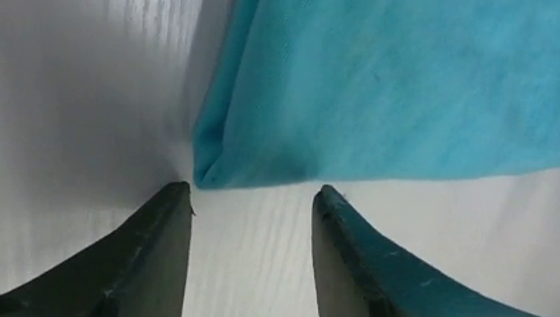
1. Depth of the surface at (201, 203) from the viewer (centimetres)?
approximately 15.7 cm
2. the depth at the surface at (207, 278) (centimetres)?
approximately 17.4 cm
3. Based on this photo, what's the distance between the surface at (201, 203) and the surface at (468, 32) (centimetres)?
approximately 9.2 cm
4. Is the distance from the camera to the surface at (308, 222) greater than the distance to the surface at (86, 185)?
yes
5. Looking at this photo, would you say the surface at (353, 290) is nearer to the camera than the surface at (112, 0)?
yes
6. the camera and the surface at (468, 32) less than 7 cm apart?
no
